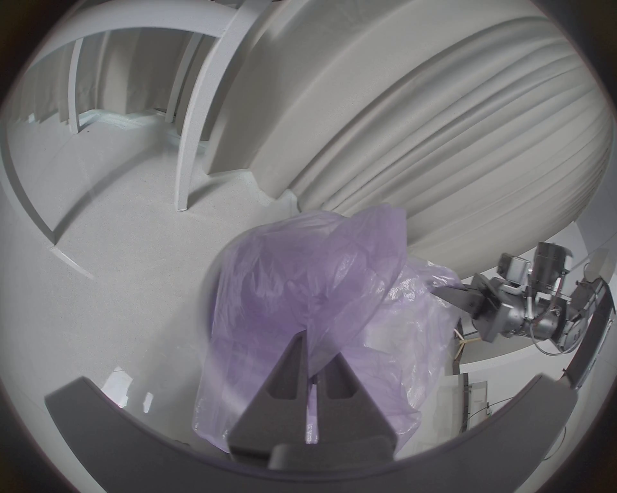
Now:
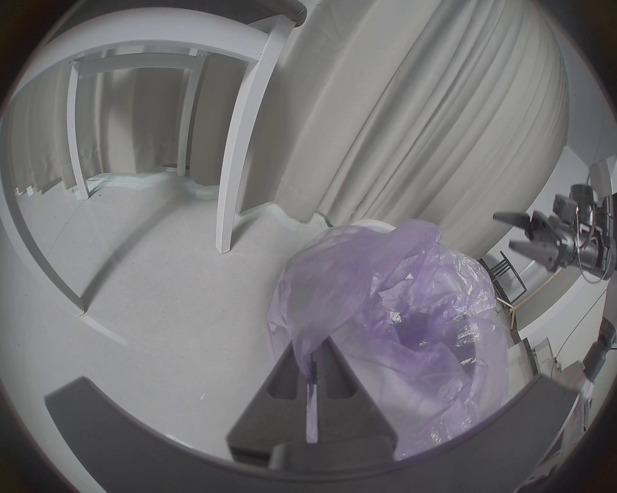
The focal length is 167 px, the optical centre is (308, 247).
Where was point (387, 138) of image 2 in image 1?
[378, 138]
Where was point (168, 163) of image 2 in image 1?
[159, 108]
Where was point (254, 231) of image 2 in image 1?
[217, 195]
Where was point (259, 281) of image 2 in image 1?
[204, 246]
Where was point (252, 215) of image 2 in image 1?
[221, 179]
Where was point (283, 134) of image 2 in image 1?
[267, 105]
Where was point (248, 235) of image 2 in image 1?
[209, 198]
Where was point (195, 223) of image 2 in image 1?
[163, 175]
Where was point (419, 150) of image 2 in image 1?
[411, 162]
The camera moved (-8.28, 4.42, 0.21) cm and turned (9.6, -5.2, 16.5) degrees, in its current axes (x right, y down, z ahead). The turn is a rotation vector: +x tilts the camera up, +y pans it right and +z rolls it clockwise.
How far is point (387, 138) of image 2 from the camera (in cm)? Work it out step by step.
Match in image 1: (378, 138)
Lens distortion: too large to triangulate
Depth: about 38.0 cm
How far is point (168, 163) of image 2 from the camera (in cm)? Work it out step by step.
Match in image 1: (159, 108)
Lens distortion: too large to triangulate
Depth: about 43.0 cm
